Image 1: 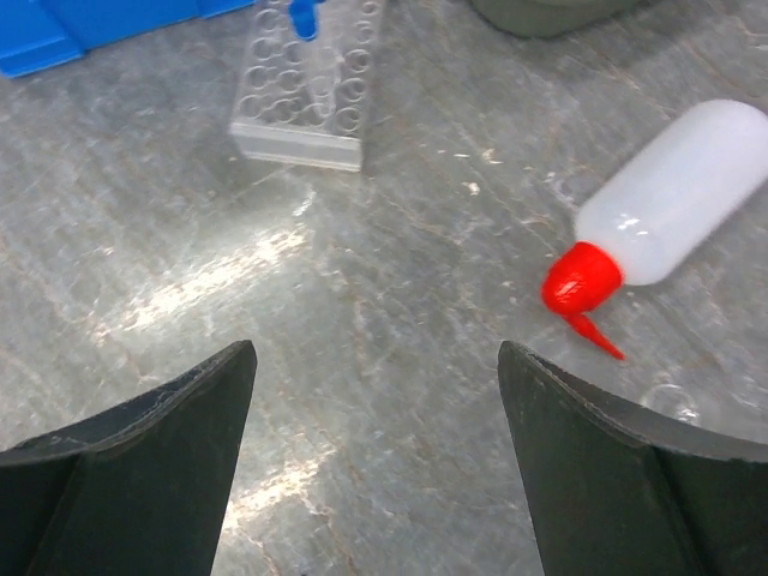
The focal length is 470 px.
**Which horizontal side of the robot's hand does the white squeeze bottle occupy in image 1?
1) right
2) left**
1)

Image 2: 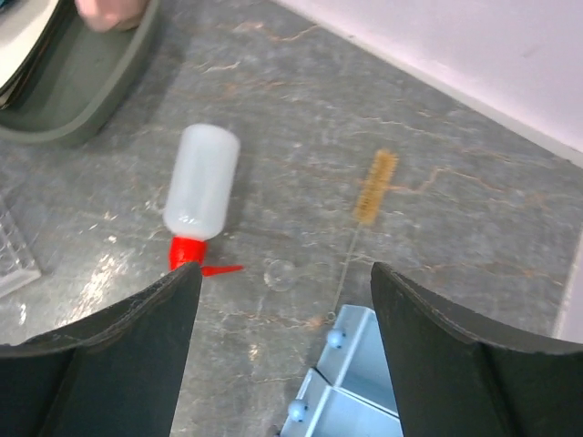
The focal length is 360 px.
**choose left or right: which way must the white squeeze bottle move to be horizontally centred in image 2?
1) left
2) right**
2)

